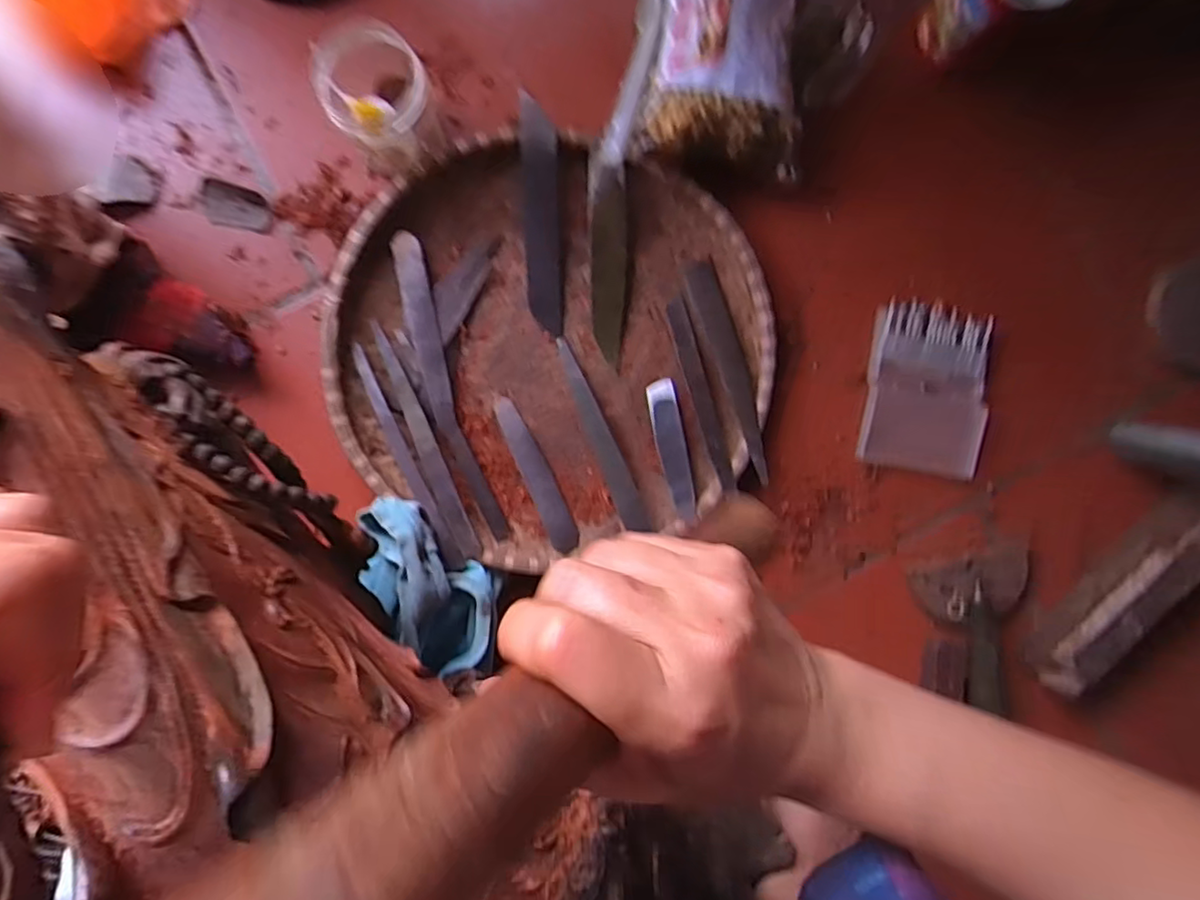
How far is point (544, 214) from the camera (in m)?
0.48
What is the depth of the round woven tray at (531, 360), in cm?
48.2
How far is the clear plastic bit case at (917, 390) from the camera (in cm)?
51.1
